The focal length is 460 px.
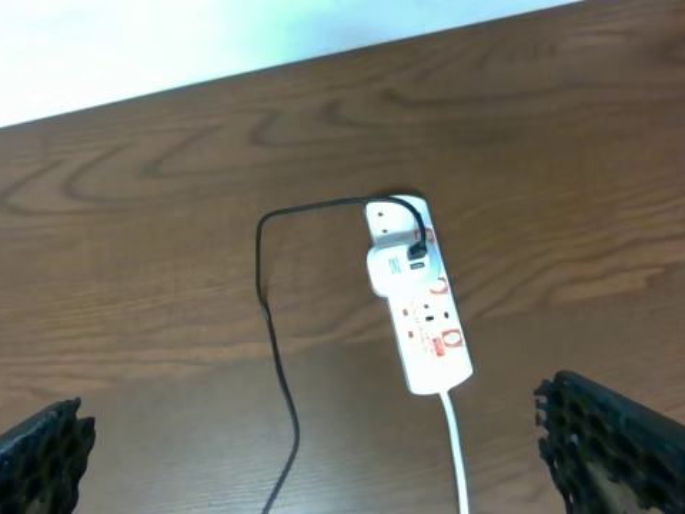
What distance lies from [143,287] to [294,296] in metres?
0.174

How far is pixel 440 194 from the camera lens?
0.535 meters

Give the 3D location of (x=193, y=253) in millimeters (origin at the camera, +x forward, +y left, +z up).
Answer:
(517, 171, 4)

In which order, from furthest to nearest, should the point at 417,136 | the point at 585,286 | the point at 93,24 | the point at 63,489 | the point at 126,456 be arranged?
1. the point at 417,136
2. the point at 585,286
3. the point at 126,456
4. the point at 93,24
5. the point at 63,489

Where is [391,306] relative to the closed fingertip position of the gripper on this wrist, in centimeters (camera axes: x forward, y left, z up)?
(38.5, -5.9, -1.6)

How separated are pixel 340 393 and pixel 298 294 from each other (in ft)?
0.368

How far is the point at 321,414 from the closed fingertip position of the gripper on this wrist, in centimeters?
40.6

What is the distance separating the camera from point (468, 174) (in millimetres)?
541

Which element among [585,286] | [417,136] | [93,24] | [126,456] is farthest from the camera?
[417,136]

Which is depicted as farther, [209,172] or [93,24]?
[209,172]

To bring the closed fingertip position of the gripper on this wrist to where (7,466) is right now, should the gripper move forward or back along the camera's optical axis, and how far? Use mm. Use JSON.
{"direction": "back", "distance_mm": 25}

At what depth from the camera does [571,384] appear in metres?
0.089

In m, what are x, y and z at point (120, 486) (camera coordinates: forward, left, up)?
(0.461, 0.232, -0.240)

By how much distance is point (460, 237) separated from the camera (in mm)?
524

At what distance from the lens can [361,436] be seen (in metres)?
0.475

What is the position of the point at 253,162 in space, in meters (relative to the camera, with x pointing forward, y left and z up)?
(0.542, 0.106, 0.113)

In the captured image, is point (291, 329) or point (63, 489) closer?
point (63, 489)

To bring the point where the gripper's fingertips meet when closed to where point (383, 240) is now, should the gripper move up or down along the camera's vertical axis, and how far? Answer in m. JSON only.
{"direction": "up", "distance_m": 0.052}

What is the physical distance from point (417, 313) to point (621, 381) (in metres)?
0.215

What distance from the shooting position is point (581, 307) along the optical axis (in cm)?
50.8

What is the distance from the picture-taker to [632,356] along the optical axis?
1.632ft

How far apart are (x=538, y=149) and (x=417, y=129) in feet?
0.452

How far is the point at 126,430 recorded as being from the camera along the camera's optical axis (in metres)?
0.473

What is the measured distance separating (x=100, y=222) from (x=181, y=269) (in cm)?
11.9

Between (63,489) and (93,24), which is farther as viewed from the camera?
(93,24)

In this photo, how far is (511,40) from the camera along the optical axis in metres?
0.581

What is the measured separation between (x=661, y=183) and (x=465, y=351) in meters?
0.293
